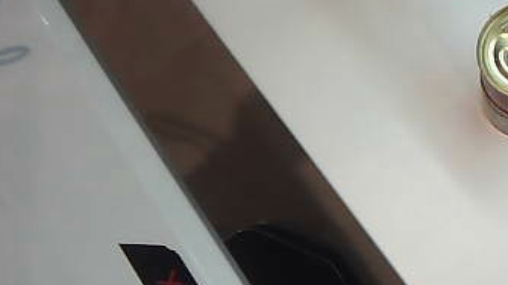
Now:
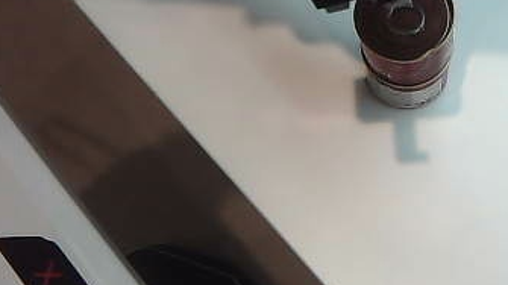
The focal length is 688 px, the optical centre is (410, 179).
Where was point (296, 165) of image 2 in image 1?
[407, 191]
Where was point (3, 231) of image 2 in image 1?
[129, 237]
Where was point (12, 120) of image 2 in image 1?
[141, 130]
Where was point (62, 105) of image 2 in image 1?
[179, 86]
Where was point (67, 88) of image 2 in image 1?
[184, 70]
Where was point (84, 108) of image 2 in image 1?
[198, 89]
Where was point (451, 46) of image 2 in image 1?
out of view
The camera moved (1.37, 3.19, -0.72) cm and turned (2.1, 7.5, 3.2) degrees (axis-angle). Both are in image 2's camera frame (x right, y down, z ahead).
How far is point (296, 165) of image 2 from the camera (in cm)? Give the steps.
In image 1: (407, 191)
Lens distortion: small
With the camera's turn undone = (407, 191) rotated by (-2.1, -7.5, -3.2) degrees = (318, 219)
Disparity in y = 219 - 165 = 54 px
Pixels from centre = 219 - 179 = 40 px
Depth = (focal length · move down - pixels from centre · move ahead) / disparity = (688 · 3.19 - 40 · (-0.72)) / 54 = (2194.72 - (-28.8)) / 54 = 2223.52 / 54 = 41.2 cm
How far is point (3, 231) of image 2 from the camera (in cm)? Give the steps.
In image 1: (129, 237)
Lens distortion: small
With the camera's turn undone = (129, 237) rotated by (-2.1, -7.5, -3.2) degrees = (21, 287)
Disparity in y = 287 - 231 = 56 px
Pixels from centre = 287 - 179 = 108 px
Depth = (focal length · move down - pixels from centre · move ahead) / disparity = (688 · 3.19 - 108 · (-0.72)) / 56 = (2194.72 - (-77.76)) / 56 = 2272.48 / 56 = 40.6 cm
